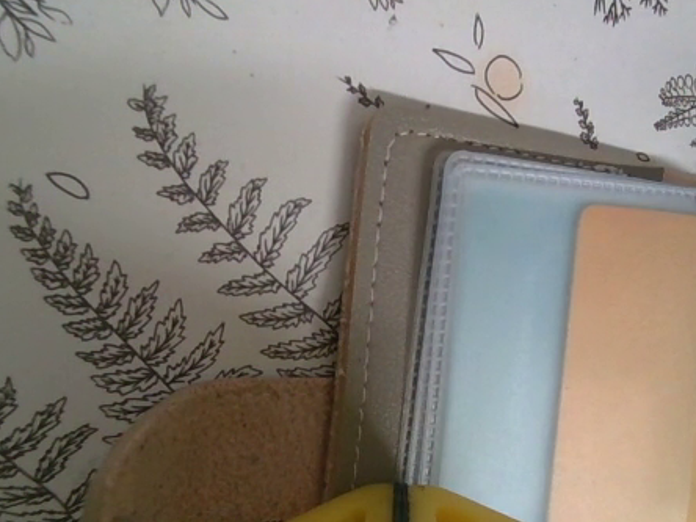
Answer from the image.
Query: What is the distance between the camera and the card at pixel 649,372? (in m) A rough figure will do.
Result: 0.10 meters
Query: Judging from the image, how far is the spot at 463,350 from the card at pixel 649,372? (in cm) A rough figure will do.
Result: 4 centimeters
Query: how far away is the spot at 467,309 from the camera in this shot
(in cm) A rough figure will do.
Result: 9 centimeters
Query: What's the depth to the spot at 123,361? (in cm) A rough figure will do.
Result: 8 centimeters
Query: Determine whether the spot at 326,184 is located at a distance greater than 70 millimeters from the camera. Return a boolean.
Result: True
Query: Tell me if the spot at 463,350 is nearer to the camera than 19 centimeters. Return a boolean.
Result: True
